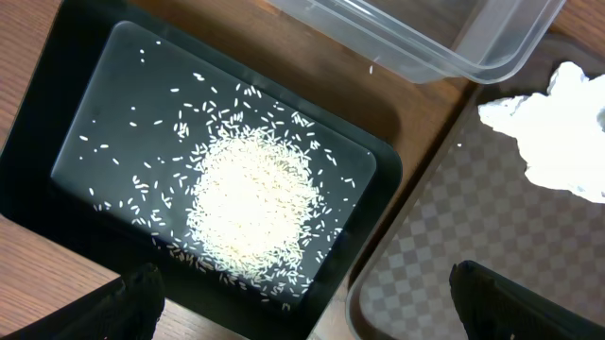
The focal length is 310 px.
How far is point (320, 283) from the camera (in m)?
0.272
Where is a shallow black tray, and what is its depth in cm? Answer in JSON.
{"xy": [34, 206], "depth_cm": 25.0}
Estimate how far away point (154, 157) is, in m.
0.262
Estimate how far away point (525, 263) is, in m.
0.272
